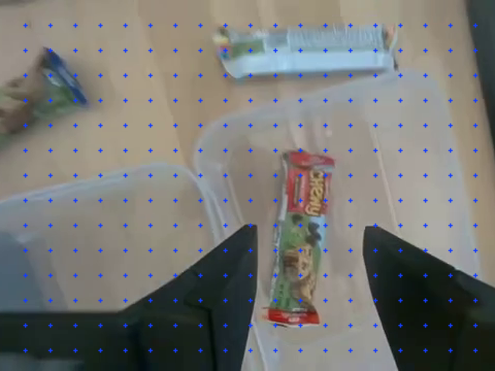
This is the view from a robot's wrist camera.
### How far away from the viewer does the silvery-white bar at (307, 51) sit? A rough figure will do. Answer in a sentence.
The estimated depth of the silvery-white bar at (307, 51) from the camera is 24cm.

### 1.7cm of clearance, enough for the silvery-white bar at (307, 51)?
No

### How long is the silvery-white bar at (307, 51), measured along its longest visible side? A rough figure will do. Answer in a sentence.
The longest visible dimension of the silvery-white bar at (307, 51) is 13cm.

